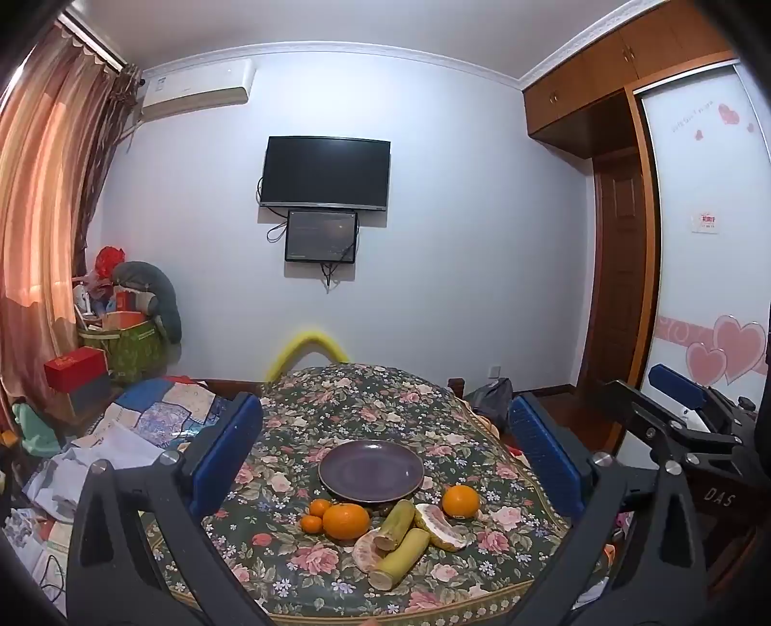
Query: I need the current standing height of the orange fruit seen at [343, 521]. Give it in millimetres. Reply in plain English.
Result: I'd say 47 millimetres.
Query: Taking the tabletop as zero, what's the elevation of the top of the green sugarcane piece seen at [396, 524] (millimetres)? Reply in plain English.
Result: Its top is 57 millimetres up.
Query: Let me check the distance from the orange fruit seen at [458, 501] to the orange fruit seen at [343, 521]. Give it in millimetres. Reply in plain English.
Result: My estimate is 183 millimetres.
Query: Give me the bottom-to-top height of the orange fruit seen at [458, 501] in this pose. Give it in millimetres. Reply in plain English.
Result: I'd say 44 millimetres.
